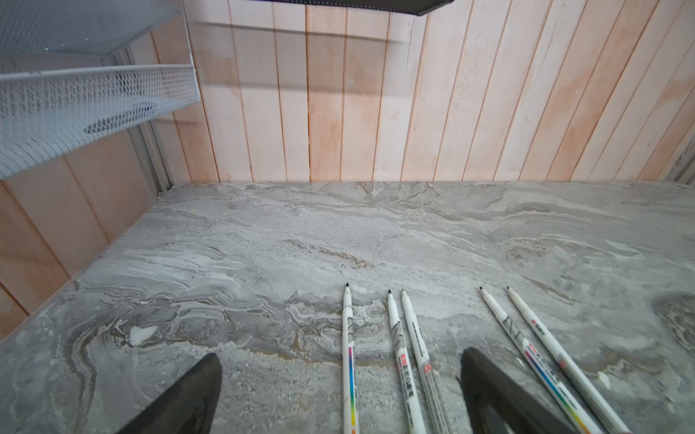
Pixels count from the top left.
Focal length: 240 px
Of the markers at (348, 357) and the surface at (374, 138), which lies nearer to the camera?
the markers at (348, 357)
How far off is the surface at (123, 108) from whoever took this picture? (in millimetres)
about 266 millimetres
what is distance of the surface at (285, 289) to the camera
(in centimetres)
about 25.3 centimetres
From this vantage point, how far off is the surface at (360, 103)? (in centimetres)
about 45.6 centimetres
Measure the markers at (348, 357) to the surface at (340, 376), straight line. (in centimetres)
about 1.4 centimetres
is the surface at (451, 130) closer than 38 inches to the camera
yes
